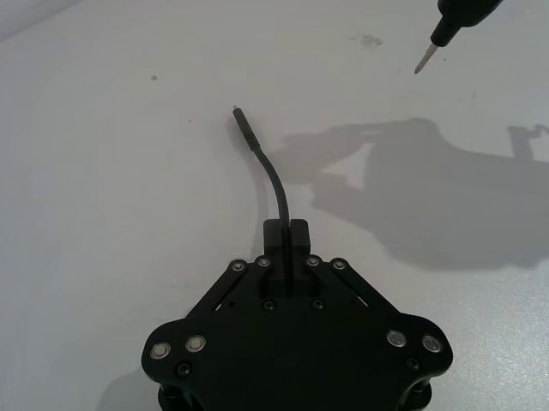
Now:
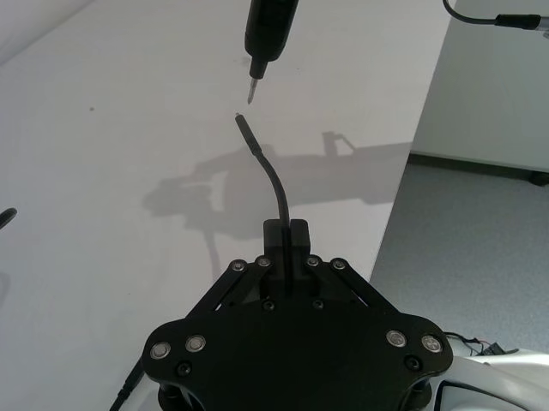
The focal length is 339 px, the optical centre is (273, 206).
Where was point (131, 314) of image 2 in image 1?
hidden
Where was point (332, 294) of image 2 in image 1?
on the gripper
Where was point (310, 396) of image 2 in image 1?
on the gripper
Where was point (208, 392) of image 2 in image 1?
on the gripper
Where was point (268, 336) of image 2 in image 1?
on the gripper
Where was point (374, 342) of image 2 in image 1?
on the gripper
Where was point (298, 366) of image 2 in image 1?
on the gripper
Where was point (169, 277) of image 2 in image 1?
hidden
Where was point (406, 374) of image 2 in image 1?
on the gripper
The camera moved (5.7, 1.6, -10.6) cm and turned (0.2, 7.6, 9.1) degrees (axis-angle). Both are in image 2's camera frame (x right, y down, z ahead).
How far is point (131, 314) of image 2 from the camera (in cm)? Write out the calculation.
Same point in image 1: hidden, so can't triangulate
Depth by eye ≈ 27.8 cm
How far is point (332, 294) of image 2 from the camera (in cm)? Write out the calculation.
Same point in image 1: it moves with the camera, so can't triangulate
Depth by eye ≈ 12.7 cm
